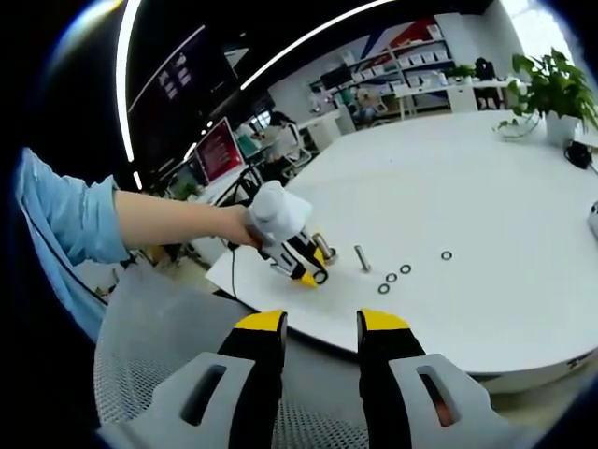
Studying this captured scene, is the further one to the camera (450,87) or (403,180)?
(450,87)

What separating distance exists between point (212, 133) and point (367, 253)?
927mm

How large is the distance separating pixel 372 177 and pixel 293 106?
169.98 inches

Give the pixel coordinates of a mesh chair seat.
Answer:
(149, 374)

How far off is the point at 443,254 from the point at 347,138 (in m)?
1.075

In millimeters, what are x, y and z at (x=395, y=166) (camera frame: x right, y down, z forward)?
(274, -188, 584)

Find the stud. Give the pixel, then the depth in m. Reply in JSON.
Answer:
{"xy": [325, 247], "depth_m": 0.385}

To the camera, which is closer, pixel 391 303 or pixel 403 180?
pixel 391 303

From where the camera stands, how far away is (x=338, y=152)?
994 mm

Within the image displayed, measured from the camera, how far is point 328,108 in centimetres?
384.5

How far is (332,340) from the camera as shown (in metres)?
0.256

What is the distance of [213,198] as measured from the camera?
0.750 meters

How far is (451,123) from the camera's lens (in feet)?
2.271

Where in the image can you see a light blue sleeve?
(65, 220)

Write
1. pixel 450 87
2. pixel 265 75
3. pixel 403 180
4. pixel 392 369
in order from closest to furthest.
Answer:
pixel 392 369 < pixel 403 180 < pixel 450 87 < pixel 265 75

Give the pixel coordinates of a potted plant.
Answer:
[556, 94]

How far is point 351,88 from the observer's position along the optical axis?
3.393 meters

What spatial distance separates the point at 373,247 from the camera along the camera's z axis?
1.218 ft

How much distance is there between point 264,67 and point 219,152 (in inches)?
148.05

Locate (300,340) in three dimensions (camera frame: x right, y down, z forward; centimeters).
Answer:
(-1.8, 18.8, 28.4)

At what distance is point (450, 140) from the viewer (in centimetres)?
56.2
